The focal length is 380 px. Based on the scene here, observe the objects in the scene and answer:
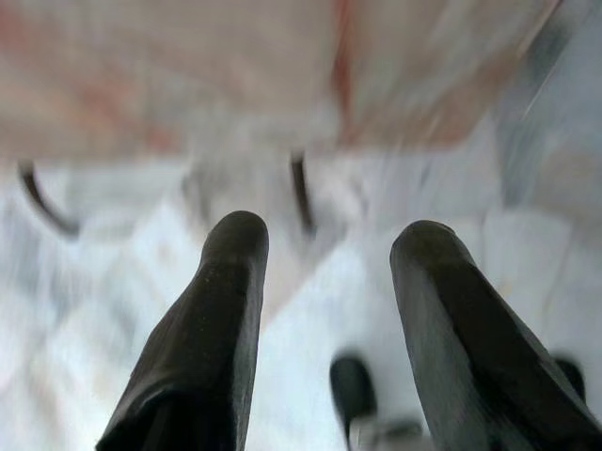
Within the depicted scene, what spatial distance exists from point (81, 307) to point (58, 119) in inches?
19.24

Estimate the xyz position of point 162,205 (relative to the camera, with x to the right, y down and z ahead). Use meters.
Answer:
(-0.281, -0.037, 0.758)

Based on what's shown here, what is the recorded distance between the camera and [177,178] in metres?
0.769

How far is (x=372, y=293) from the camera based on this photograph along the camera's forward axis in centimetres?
68.0

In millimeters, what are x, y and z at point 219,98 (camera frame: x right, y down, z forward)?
(-73, -109, 329)

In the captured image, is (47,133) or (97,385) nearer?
(47,133)

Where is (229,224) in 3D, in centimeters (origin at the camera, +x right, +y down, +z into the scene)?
(-2.1, 0.0, 10.6)

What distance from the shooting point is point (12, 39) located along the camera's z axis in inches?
10.14

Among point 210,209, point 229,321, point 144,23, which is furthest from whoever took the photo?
point 210,209

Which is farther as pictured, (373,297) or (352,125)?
(373,297)

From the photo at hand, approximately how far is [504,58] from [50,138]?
1.421ft

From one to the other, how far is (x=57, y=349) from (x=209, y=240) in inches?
31.21

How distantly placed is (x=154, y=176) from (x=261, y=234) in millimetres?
741

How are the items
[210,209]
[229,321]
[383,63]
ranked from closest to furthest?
[229,321], [383,63], [210,209]

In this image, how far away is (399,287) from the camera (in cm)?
9.6

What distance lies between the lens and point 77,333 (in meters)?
0.718

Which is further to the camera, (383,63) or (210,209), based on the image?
(210,209)

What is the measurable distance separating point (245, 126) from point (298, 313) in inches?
15.94

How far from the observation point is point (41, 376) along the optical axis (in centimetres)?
71.2

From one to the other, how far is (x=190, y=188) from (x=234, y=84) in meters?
0.483

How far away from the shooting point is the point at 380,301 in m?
0.676

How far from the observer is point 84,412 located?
27.24 inches

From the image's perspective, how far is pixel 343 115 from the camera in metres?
0.362
